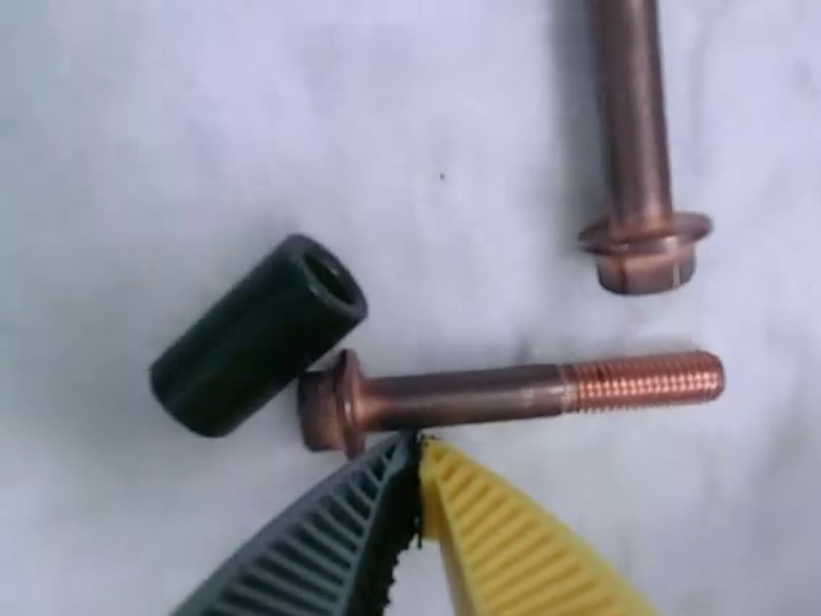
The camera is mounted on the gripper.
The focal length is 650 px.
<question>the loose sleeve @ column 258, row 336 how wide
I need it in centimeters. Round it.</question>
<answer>Best guess: 2 cm.</answer>
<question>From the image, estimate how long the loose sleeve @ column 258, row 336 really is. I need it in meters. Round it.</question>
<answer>close to 0.04 m</answer>
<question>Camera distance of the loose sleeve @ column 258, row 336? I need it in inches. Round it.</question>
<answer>About 4 in from the camera.</answer>
